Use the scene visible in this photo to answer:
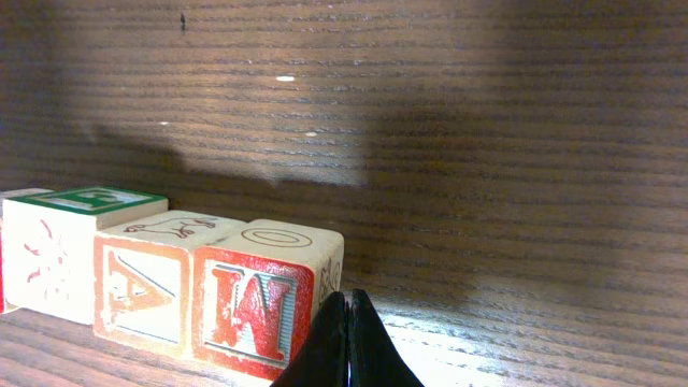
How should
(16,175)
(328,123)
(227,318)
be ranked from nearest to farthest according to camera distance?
1. (227,318)
2. (328,123)
3. (16,175)

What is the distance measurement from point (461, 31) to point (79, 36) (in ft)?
0.402

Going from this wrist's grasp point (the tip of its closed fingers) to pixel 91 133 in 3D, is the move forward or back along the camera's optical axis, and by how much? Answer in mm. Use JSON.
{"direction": "forward", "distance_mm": 25}

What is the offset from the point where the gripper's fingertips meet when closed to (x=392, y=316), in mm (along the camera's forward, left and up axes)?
(9, -16, -2)

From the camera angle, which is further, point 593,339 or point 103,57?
point 103,57

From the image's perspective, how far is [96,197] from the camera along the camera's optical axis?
0.106 m

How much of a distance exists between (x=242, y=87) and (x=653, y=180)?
112 mm

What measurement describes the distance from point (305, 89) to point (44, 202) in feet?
0.256

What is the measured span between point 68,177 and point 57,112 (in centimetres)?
2.3

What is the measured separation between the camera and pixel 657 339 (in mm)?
89

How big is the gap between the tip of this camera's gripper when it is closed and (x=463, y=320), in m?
0.036

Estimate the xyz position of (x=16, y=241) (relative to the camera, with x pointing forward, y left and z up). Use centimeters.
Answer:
(9.3, 8.7, -1.3)

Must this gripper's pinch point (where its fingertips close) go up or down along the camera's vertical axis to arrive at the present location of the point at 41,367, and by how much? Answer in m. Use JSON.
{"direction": "down", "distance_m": 0.037}

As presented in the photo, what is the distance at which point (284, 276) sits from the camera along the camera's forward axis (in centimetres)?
7.6

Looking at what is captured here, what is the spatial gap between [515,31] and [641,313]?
0.259 ft

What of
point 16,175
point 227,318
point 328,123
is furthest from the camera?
point 16,175

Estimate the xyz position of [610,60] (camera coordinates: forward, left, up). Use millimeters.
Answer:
(83, -65, 32)

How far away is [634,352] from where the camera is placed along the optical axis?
0.091 metres

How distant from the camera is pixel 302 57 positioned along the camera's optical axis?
100 millimetres

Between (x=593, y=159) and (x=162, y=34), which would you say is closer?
(x=593, y=159)

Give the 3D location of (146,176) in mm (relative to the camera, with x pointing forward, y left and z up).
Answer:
(117, 66, 5)

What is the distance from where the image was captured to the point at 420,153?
9.6cm

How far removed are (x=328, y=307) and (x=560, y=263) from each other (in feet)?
0.205

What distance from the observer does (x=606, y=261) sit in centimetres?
8.9

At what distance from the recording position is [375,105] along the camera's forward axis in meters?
0.097

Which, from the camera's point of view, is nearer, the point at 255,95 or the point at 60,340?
the point at 255,95

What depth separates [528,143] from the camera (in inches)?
3.53
